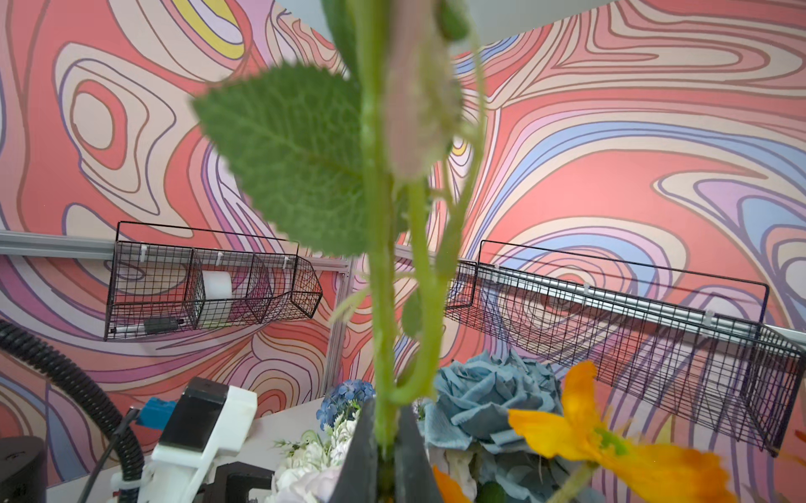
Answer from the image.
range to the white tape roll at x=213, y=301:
19.7 inches
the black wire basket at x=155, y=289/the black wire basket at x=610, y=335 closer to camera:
The black wire basket at x=610, y=335
